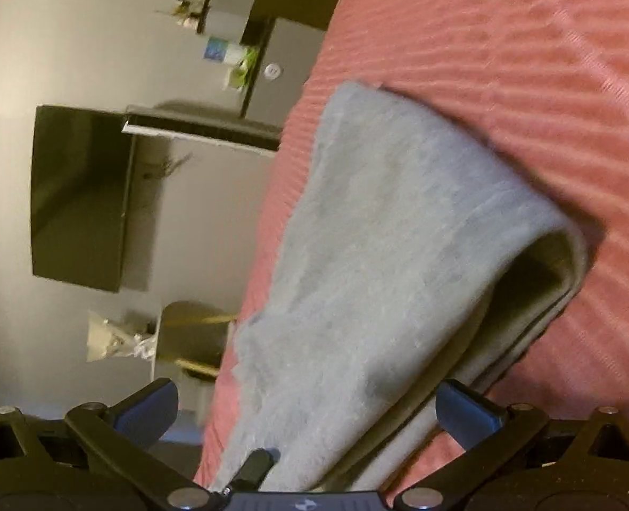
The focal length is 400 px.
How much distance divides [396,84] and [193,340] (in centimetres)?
221.9

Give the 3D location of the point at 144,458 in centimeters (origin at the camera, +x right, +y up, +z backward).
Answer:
(-3.3, -3.8, -6.4)

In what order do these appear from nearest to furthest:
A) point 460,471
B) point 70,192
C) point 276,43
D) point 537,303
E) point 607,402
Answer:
point 460,471 < point 607,402 < point 537,303 < point 276,43 < point 70,192

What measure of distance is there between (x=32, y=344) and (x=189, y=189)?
5.357 feet

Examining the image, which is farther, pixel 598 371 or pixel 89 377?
pixel 89 377

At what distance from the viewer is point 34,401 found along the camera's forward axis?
8.102ft

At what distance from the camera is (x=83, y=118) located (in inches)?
62.55

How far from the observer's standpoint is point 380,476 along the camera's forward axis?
0.167m

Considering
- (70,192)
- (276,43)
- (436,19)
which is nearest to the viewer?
(436,19)

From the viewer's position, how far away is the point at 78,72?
147.7cm

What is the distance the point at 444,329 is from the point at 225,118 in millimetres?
1780

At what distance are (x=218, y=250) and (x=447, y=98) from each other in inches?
79.22

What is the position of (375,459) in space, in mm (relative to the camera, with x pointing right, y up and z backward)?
(29, -95, -167)

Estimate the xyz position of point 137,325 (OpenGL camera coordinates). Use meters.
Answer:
(-1.106, -0.419, -2.272)

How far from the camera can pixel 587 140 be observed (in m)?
0.124

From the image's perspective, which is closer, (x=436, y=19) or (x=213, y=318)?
(x=436, y=19)

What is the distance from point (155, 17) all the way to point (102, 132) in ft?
1.973

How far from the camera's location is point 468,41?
0.678 feet

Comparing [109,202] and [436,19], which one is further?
[109,202]

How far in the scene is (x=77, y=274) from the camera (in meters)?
1.979

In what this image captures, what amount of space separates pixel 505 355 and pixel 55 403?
337.5 cm

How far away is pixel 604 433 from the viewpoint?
2.64 inches

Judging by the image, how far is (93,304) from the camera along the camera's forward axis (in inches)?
84.32
